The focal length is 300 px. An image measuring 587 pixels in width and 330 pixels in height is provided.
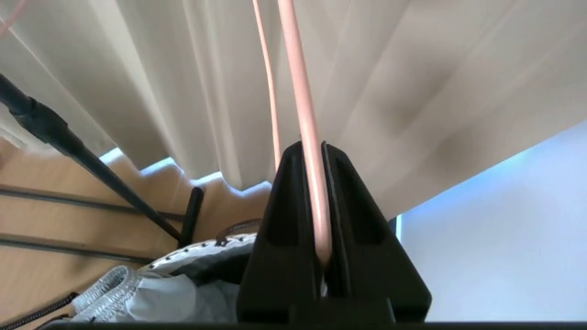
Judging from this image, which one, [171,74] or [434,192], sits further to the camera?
[434,192]

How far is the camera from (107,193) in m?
1.040

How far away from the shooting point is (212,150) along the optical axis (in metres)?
0.972

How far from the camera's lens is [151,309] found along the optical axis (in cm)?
59.4

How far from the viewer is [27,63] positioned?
63.6 cm

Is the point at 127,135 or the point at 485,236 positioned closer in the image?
the point at 485,236

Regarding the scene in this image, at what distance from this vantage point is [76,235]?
0.975 m

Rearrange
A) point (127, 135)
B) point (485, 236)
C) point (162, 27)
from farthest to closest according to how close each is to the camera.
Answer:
point (127, 135) → point (485, 236) → point (162, 27)

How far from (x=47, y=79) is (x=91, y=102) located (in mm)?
96

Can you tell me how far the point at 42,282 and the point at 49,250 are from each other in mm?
96

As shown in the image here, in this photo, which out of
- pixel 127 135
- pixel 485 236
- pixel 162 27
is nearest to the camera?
pixel 162 27

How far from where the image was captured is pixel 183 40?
20.91 inches

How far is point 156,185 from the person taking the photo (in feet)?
3.524

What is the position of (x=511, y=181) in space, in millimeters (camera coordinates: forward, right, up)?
(597, 445, -35)

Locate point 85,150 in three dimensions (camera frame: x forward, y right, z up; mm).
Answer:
(374, -256, 16)

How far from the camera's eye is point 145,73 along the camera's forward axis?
0.548 m

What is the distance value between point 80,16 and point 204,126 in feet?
1.207

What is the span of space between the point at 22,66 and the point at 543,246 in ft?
3.570

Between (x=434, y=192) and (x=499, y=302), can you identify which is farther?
(x=434, y=192)

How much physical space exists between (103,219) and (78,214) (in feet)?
0.272

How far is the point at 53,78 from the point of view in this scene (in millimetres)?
634

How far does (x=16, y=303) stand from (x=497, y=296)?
1.298 meters

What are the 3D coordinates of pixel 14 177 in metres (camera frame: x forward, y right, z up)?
(1.015, -0.940, -0.048)
